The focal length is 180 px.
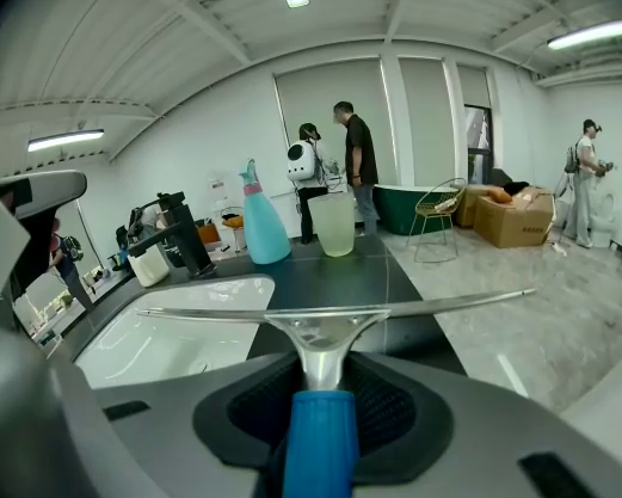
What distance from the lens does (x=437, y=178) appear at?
7.675 feet

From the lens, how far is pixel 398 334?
0.147 meters

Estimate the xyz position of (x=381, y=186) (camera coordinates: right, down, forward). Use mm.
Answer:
(844, -767, 2054)

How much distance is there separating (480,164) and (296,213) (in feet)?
10.814

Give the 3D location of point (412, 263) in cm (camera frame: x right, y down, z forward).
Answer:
(95.3, 12.5, 154.1)

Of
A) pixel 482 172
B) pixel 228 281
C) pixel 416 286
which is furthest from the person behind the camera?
pixel 482 172

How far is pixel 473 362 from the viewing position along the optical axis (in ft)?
1.926

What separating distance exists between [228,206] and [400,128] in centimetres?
282.9

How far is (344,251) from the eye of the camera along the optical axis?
1.004ft

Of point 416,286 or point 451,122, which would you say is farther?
point 451,122

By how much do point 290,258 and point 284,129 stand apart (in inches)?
106.20

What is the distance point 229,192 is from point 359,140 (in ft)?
7.138

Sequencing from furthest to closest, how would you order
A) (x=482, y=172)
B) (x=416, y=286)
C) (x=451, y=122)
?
(x=482, y=172)
(x=451, y=122)
(x=416, y=286)

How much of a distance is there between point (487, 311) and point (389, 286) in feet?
4.195

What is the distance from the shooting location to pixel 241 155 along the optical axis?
8.409ft

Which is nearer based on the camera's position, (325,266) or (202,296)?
(325,266)

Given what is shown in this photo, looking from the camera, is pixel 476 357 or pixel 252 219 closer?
pixel 252 219

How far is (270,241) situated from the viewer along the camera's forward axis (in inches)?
12.90

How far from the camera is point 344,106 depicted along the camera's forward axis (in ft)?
5.181

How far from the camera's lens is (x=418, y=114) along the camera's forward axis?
2.029 m

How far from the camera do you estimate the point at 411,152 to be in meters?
2.197

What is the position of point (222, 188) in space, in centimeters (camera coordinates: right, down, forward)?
(-139.3, -96.9, 267.4)

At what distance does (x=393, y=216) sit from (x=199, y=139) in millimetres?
3183
